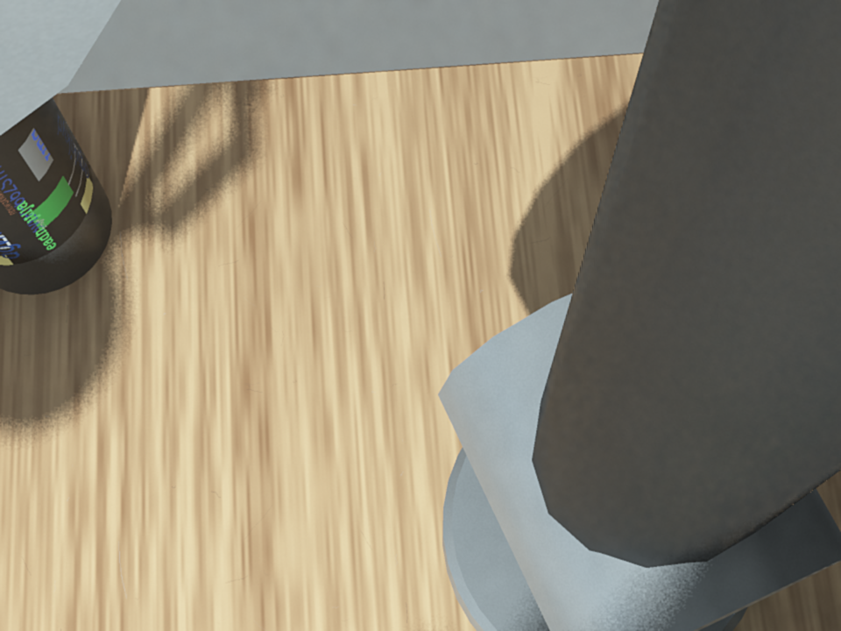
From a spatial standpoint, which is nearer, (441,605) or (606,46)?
(441,605)

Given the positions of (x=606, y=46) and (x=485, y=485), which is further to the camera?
(x=606, y=46)

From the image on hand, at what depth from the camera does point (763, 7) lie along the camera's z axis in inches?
5.88

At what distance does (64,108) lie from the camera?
0.67 metres

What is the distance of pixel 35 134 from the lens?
1.733ft

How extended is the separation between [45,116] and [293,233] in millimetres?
151

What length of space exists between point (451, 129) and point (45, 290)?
223 mm

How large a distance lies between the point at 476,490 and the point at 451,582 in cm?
4.6

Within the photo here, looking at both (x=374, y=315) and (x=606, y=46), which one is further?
(x=606, y=46)

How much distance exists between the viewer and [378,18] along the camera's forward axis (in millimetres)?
1429

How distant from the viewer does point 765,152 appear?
16.9 cm

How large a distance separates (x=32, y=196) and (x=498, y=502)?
0.25 meters

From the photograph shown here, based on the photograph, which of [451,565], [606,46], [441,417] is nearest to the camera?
[451,565]

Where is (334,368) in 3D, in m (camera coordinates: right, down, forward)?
(-0.042, 0.026, 0.620)

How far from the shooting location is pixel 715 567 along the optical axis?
407 mm

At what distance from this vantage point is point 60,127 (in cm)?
55.9

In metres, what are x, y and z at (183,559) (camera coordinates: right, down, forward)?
(-0.110, 0.114, 0.589)

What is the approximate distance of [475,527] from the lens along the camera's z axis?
0.56 meters

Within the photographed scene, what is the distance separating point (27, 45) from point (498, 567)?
0.45 metres

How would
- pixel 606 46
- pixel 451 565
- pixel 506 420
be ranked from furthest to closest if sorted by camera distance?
pixel 606 46, pixel 451 565, pixel 506 420

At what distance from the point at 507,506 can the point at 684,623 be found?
3.05 inches

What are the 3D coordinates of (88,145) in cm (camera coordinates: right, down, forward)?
(-17.4, -8.9, 66.3)

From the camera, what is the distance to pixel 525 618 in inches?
21.46
